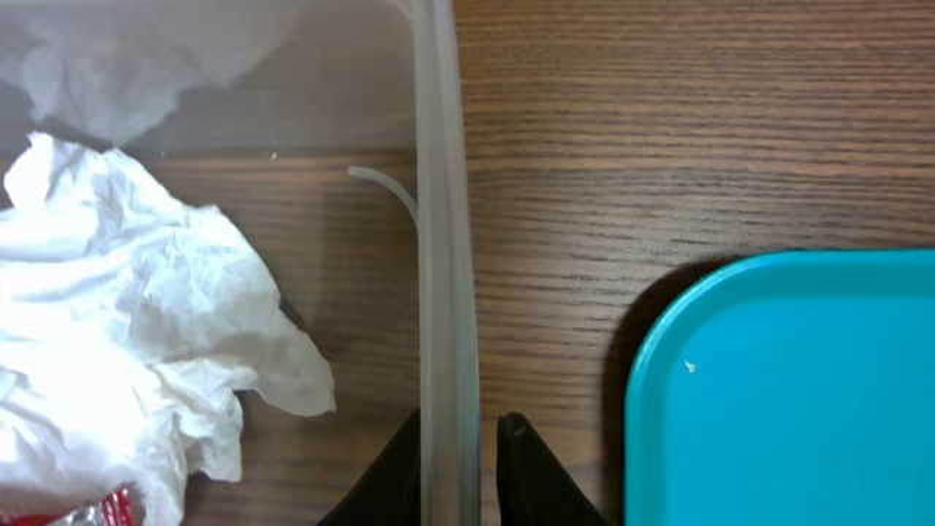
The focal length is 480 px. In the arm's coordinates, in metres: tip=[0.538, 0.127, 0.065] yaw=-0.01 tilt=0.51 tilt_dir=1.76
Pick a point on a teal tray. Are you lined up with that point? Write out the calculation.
Teal tray: pixel (780, 417)
Going straight down, the gripper lands at: (464, 432)
Error right in the image ~ 0.093 m
Error up in the image ~ -0.011 m (as if seen from straight overhead; perspective puts the point's pixel above the landing spot)
Image right, in the arm's axes = (cos(yaw), sin(yaw)) = (cos(-0.01), sin(-0.01)) = (1.000, -0.010)
Image up, in the arm's axes = (-sin(yaw), cos(yaw)) = (0.010, 1.000)
Move = error right * image right + error up * image up = 0.093 * (1.000, -0.010) + (-0.011) * (0.010, 1.000) = (0.093, -0.012) m
Target = tip + move = (0.538, 0.127) + (0.093, -0.012) = (0.631, 0.115) m
Length of the move = sqrt(0.093**2 + (-0.012)**2) = 0.094 m
Lined up (within 0.02 m)? 0.094 >= 0.02, so no
